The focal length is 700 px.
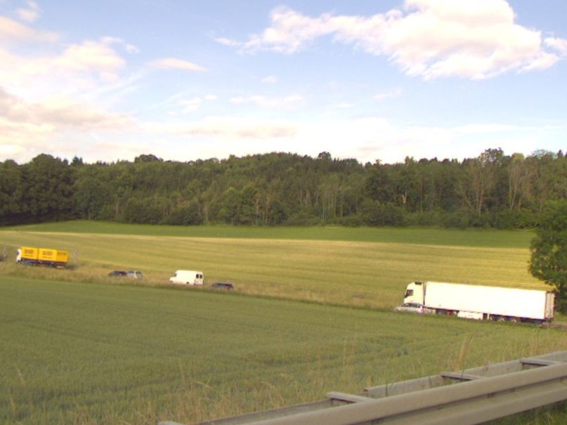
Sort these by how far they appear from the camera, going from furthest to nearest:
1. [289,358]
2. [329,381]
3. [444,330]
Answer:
[444,330]
[289,358]
[329,381]

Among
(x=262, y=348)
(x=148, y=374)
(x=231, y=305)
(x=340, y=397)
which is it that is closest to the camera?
(x=340, y=397)

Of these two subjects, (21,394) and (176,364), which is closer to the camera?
(21,394)

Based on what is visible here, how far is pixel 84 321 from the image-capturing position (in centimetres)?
5411

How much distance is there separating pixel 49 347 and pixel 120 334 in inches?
355

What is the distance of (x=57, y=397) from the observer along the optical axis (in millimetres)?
26899

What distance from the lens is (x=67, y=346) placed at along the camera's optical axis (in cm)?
3954

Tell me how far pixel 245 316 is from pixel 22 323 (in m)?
21.4

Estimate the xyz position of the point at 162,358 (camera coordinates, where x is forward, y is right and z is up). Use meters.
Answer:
(37.68, -6.68, -7.77)

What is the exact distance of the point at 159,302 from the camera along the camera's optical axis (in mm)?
73457

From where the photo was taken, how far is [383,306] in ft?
255

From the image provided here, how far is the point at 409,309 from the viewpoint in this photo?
76.4 meters

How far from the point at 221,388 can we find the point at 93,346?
13.5m

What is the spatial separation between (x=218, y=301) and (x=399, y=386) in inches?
1844

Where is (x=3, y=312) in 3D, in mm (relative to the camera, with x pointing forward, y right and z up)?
(54955, -23064, -7879)

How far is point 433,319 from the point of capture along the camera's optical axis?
69.1 m

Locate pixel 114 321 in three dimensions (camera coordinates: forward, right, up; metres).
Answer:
(55.14, -13.69, -8.48)

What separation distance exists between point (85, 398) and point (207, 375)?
24.5 ft

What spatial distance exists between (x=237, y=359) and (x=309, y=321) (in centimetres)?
2334

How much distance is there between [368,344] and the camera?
49.7m

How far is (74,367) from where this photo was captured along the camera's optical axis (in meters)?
32.4

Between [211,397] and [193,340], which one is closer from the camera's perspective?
[211,397]

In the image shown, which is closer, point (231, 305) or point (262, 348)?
point (262, 348)
